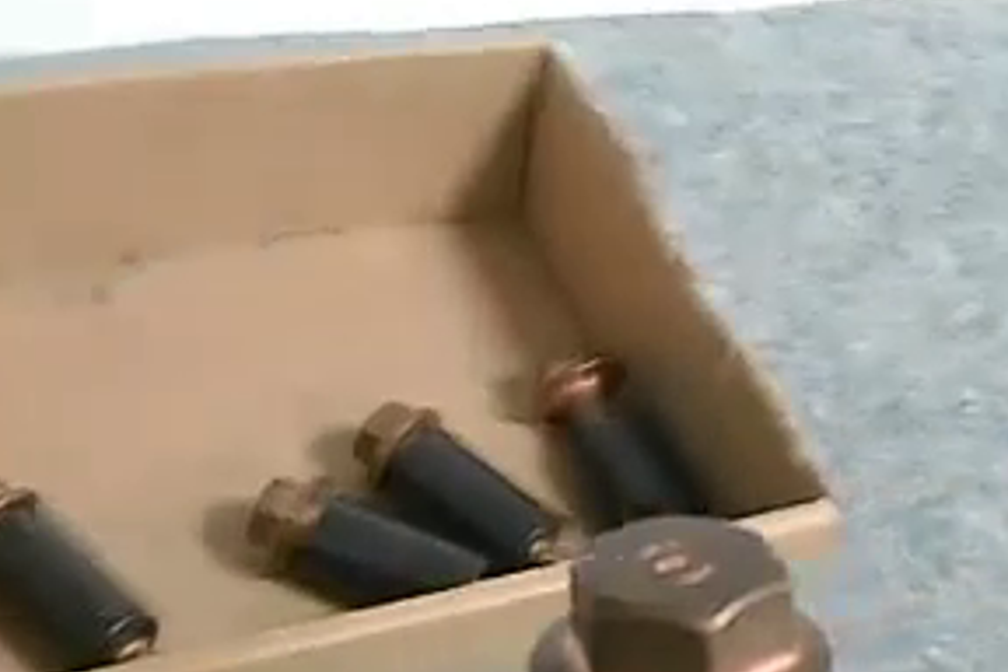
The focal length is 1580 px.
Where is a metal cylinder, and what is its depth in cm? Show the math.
Pixel: (71, 610)
Edge pixels: (5, 617), (81, 544)
Apparent span = sqrt((81 - 5)**2 + (617 - 544)**2) = 105 px
Actual span ~ 1.9 cm
Distance = focal length * actual span / apparent span = 1580 * 1.9 / 105 = 28.6 cm
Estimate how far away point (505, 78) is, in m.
0.38
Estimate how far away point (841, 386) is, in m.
0.40
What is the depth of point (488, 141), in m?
0.39
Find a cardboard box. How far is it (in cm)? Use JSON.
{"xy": [152, 285], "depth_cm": 36.6}
